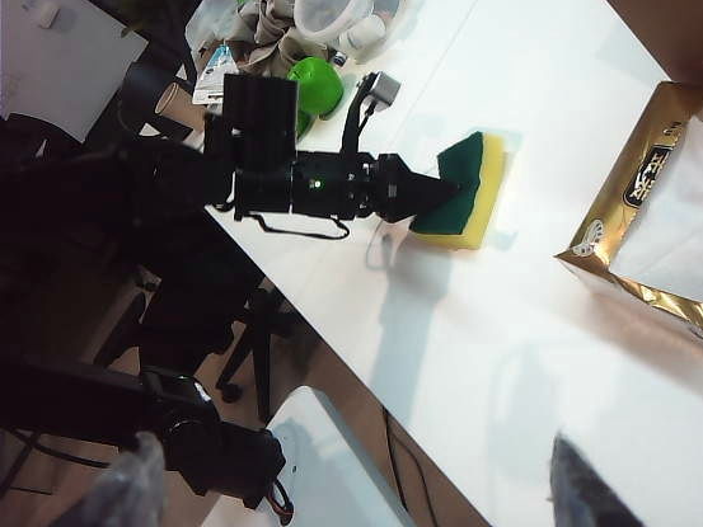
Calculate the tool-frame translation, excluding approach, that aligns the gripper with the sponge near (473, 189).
5.3 cm to the right, 16.1 cm down
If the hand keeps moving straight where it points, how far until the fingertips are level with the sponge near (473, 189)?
approximately 38.7 cm
